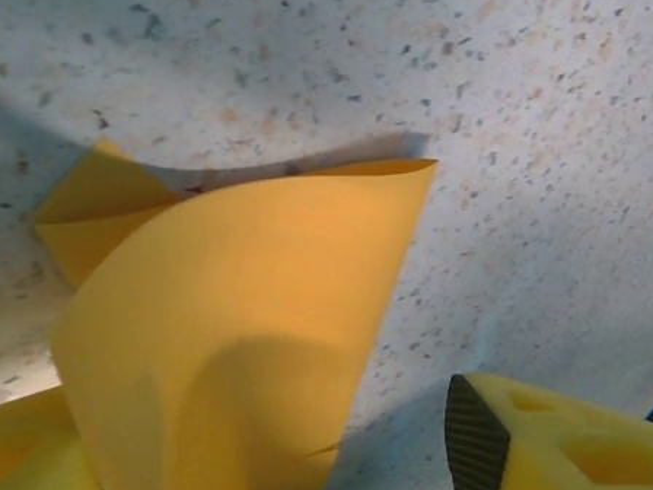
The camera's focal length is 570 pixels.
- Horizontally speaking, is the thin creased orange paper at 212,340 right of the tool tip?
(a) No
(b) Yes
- (a)
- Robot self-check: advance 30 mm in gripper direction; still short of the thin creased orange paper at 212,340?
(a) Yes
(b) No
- (b)
